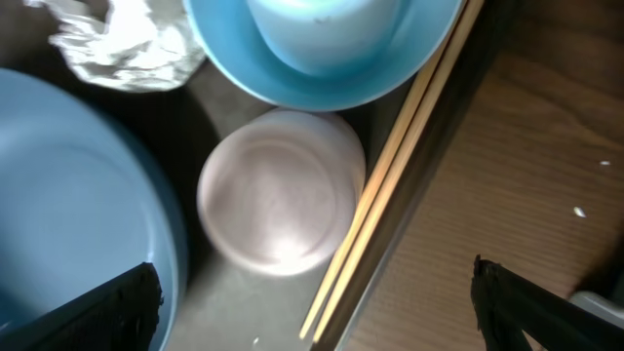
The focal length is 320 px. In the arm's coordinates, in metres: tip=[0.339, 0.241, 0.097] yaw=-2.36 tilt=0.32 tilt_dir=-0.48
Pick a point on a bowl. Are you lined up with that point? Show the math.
Bowl: at (224, 25)
Spot straight below the gripper: (314, 265)
Gap right in the image: about -0.048 m
Gap up in the image: about 0.098 m
Image right, in the arm's axes = (cos(yaw), sin(yaw)) = (cos(-2.36), sin(-2.36)) = (-0.710, -0.704)
Image up, in the arm's axes = (-sin(yaw), cos(yaw)) = (0.704, -0.710)
Move = gap right * image right + gap up * image up = -0.048 * (-0.710, -0.704) + 0.098 * (0.704, -0.710) = (0.103, -0.036) m
Goal = tip + move = (0.339, 0.241) + (0.103, -0.036) = (0.442, 0.205) m
Length of the move = sqrt(0.103^2 + (-0.036)^2) = 0.109 m
Lined up (within 0.02 m)? 0.109 >= 0.02, so no
